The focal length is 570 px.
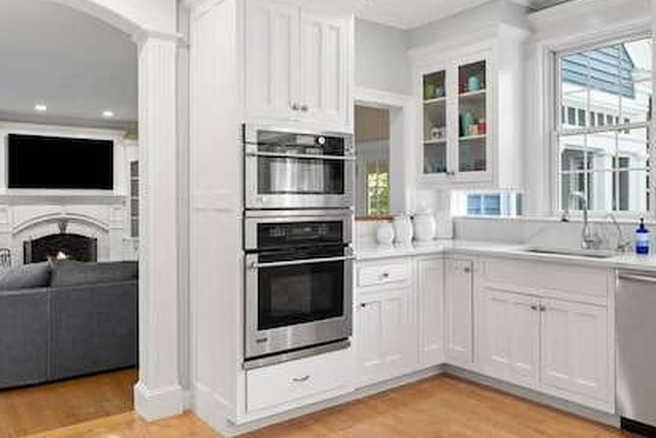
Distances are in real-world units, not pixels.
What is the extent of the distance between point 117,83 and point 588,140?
5381 millimetres

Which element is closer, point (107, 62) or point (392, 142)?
point (392, 142)

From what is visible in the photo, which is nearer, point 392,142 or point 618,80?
point 618,80

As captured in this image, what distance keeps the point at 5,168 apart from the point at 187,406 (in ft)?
22.2

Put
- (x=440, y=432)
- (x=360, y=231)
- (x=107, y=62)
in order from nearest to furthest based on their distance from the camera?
1. (x=440, y=432)
2. (x=360, y=231)
3. (x=107, y=62)

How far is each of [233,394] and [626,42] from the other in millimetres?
3321

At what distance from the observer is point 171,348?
11.5 ft

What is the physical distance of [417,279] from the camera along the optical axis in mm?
3865

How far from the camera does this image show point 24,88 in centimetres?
720

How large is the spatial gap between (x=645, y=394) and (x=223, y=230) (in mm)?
2413

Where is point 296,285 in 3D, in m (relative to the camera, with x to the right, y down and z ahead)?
(-0.17, 0.38, 3.27)

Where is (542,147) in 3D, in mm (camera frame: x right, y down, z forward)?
(1576, -527, 4033)

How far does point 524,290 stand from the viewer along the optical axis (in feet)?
11.4

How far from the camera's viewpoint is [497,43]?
3.91 m

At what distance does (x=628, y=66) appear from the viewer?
12.0 ft

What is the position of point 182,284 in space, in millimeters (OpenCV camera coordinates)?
(-875, 394, 3545)

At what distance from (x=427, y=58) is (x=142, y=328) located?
2.86 m

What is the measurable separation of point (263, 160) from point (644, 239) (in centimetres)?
231

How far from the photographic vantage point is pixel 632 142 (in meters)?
3.63

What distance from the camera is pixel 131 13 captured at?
3.35 m

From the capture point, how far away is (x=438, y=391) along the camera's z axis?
378cm

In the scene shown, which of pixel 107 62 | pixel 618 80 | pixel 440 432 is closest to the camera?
pixel 440 432

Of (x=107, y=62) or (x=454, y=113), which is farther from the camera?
(x=107, y=62)
